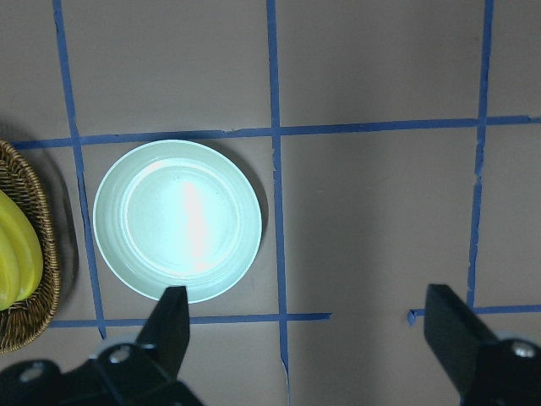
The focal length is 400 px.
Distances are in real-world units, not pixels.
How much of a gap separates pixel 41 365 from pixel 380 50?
44.1 centimetres

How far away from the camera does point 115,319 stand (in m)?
0.514

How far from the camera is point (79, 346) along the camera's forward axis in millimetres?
523

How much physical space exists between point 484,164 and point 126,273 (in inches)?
17.67

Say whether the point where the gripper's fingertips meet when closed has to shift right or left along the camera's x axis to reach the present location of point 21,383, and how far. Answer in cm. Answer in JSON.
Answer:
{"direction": "left", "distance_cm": 7.0}

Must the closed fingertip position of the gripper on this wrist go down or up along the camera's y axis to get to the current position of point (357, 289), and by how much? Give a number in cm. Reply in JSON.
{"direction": "down", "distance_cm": 7.3}

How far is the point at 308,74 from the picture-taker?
1.476 feet

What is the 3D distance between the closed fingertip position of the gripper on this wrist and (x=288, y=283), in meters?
0.347

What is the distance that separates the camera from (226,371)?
1.729ft

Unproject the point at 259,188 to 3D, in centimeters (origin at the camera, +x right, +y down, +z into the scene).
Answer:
(-2.2, -1.6, 47.6)

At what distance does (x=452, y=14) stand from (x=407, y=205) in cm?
21.8

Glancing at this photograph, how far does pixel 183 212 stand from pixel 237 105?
14.3cm

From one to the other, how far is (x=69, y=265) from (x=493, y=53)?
1.856ft

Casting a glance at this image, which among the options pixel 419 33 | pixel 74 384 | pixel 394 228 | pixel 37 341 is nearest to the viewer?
pixel 74 384

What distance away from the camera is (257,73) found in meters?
0.450

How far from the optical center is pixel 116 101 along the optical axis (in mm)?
459

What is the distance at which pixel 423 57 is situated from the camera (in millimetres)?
445

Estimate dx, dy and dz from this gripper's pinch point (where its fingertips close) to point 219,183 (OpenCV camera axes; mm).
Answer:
(-80, -60, 307)

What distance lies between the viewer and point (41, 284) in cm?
48.8

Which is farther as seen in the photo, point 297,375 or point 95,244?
point 297,375

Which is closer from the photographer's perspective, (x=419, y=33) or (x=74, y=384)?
(x=74, y=384)

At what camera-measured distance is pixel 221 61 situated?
0.448 m

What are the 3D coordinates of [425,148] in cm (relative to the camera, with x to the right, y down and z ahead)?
(17.4, -6.2, 46.4)

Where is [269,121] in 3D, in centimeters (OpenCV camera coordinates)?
(-0.9, -9.3, 46.1)

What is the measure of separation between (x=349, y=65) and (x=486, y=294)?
333 mm

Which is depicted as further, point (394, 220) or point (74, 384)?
point (394, 220)

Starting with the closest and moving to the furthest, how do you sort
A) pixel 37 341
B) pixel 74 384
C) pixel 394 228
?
pixel 74 384
pixel 394 228
pixel 37 341
